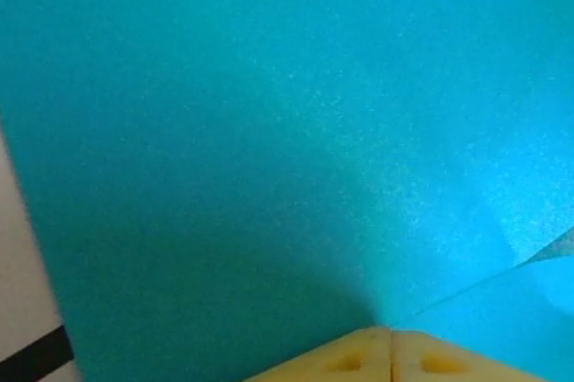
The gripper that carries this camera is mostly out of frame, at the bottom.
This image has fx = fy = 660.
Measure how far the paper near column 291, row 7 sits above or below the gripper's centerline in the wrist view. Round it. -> Up: 2 in
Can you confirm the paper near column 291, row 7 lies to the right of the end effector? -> No
